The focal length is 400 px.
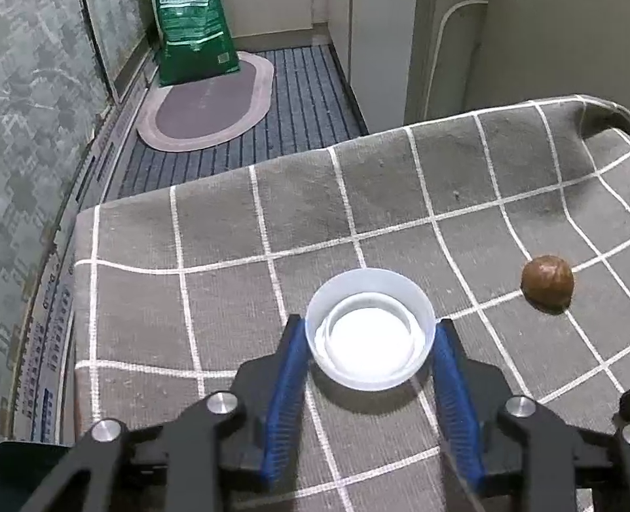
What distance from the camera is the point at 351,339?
126 millimetres

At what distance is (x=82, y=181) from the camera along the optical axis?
71.4cm

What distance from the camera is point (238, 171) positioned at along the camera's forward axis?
15.2 centimetres

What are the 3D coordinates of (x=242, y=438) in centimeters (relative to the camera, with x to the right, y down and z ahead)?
(-1.6, 3.8, 7.6)

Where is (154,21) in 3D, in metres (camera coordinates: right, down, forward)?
(-0.624, -0.838, 1.222)

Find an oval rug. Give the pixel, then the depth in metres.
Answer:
[209,107], 1.053 metres

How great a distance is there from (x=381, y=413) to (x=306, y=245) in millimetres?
65

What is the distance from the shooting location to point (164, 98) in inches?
43.04

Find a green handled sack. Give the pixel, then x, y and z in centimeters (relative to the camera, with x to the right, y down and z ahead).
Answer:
(193, 14), at (-39.3, -71.3, 102.3)

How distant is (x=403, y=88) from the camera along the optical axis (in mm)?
517

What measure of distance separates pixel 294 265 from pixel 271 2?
129.4cm

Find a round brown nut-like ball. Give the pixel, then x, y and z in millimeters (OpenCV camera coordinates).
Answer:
[548,284], at (83, 12, 127)

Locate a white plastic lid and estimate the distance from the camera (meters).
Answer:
(370, 339), 0.126 meters

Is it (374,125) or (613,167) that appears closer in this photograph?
(613,167)

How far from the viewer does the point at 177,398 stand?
0.352ft

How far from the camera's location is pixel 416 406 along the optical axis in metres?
0.114

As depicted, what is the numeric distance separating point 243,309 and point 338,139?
33.12 inches

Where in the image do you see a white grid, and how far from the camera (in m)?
(255,238), 0.146 m

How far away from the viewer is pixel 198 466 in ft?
0.210

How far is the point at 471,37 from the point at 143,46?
1142 millimetres

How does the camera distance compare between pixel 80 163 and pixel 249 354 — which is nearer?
pixel 249 354

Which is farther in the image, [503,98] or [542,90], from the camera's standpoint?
[503,98]
